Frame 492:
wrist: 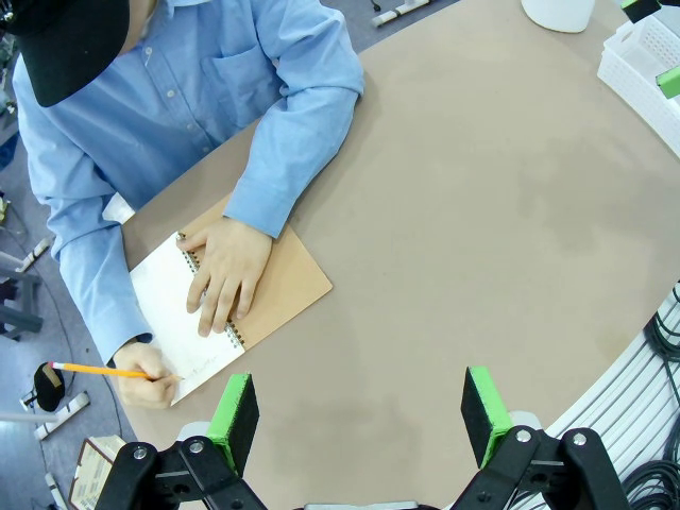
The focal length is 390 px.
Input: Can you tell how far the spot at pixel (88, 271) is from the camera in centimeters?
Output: 47.9 cm
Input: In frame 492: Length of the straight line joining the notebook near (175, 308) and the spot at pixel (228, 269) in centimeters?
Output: 11.2 cm
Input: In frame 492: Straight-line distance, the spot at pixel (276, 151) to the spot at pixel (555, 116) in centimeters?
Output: 41.0 cm
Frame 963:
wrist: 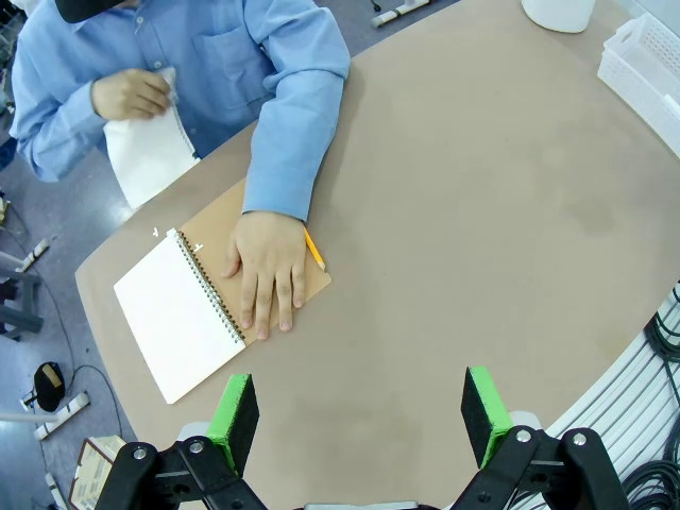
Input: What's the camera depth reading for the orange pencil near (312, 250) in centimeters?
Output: 48.8 cm
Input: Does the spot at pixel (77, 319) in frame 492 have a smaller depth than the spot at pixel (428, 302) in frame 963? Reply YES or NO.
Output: NO
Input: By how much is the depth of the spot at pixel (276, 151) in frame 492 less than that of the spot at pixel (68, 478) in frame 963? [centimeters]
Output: 86.8 cm
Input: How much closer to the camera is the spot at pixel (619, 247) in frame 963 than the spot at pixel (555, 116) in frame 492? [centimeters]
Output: 6.8 cm
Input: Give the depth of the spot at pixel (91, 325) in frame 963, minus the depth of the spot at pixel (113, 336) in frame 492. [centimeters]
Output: 8.5 cm
